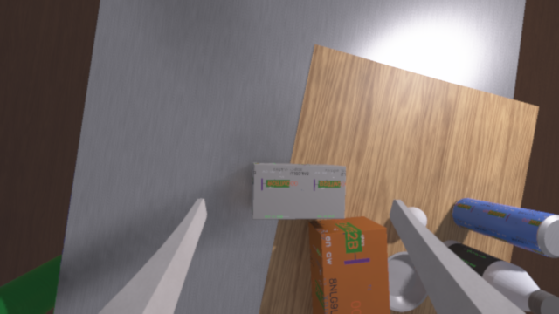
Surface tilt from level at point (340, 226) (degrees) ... 90
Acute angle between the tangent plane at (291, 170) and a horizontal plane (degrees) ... 1
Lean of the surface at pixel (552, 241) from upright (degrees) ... 90
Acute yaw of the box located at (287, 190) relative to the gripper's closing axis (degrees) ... 1
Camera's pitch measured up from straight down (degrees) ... 8
